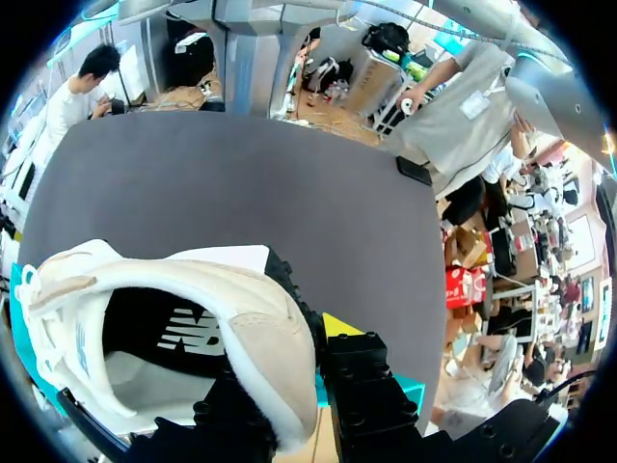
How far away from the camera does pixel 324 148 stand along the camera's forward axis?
54.6 centimetres

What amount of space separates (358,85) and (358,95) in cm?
11.9

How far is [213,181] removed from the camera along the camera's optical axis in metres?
0.430

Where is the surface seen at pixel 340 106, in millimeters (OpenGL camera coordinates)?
(365, 1386, -1847)

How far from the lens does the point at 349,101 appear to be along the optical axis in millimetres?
1773

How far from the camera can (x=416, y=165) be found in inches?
24.74

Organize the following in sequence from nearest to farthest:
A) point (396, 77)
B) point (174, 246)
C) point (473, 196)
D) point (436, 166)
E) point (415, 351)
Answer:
point (174, 246) → point (415, 351) → point (436, 166) → point (473, 196) → point (396, 77)

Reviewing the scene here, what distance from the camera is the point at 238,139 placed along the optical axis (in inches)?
19.14

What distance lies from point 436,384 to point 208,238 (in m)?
0.736

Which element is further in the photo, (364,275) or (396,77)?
(396,77)

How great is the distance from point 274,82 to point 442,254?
94.2cm

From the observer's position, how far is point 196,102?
4.703ft

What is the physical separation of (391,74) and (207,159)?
73.94 inches

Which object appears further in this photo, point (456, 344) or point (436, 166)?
point (456, 344)

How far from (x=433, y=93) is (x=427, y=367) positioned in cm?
208.2

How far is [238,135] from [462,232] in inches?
67.55

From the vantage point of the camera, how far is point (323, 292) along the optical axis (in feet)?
1.357

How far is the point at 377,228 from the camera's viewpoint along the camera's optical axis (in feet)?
1.646

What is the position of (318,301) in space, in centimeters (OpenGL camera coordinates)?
(2.5, -13.4, -40.5)

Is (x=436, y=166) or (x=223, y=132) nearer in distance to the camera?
(x=223, y=132)

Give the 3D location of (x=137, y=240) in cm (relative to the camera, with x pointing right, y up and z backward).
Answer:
(-37.7, -1.0, -33.9)

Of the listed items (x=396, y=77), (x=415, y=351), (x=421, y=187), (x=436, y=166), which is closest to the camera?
(x=415, y=351)

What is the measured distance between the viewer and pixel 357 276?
445 millimetres
